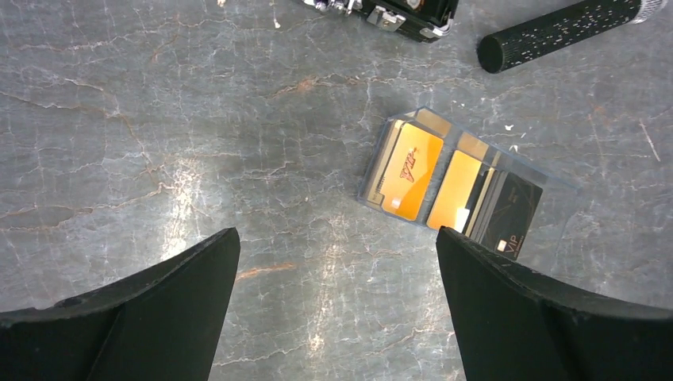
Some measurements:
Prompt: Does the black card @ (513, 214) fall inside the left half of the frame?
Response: No

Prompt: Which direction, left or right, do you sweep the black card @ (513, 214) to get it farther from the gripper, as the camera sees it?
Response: Right

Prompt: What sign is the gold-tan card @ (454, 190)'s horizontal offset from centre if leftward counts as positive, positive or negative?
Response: Negative

